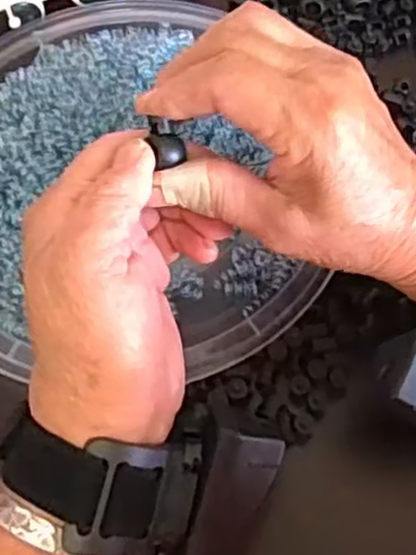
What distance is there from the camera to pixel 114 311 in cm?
24.9

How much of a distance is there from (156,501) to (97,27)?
0.282m

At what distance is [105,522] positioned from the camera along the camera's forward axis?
0.253 meters

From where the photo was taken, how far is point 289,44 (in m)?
0.264

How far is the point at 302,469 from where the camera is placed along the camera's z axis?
1.165 ft

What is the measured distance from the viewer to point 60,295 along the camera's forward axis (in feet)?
0.811

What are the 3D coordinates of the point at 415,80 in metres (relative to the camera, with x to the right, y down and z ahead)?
(0.128, -0.121, 0.420)

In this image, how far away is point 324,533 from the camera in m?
0.351

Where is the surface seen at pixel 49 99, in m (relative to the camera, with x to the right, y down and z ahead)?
(-0.084, -0.097, 0.390)

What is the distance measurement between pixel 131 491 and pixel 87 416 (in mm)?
29

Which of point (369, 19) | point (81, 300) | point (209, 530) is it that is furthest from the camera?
point (369, 19)

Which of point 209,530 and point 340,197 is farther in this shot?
point 209,530

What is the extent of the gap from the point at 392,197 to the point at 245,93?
0.227 ft

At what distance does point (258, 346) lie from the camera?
352 mm

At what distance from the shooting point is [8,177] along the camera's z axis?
38.3 centimetres

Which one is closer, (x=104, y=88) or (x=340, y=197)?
(x=340, y=197)

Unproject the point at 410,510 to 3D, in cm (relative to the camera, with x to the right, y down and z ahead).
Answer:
(9.8, 11.0, 35.4)

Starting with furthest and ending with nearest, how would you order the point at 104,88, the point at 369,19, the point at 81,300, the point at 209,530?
the point at 369,19, the point at 104,88, the point at 209,530, the point at 81,300

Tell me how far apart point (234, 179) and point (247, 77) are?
41mm

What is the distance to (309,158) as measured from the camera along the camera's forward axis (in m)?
0.247

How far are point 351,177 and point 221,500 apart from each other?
0.133m

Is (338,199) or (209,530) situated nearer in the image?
(338,199)

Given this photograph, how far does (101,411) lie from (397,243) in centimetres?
12.4
